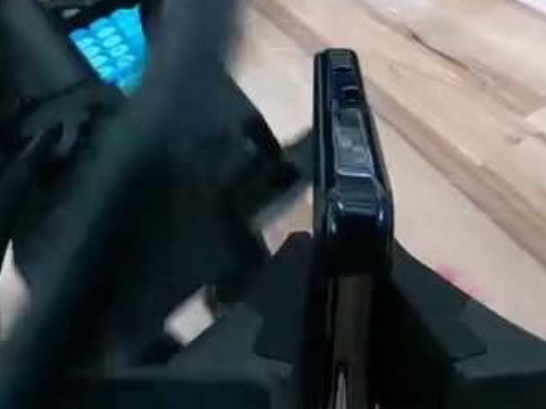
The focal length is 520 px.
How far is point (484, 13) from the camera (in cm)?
39.8
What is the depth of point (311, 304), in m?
0.073
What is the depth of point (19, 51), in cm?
17.0
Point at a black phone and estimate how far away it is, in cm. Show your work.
Position in the image: (352, 202)
Edge pixels: (314, 250), (391, 253)
Size in pixels = sqrt((391 - 314)**2 + (253 - 250)**2) = 77 px
Real size ~ 1.1 cm
Distance = focal length * real size / size in pixels = 520 * 1.1 / 77 = 7.4 cm
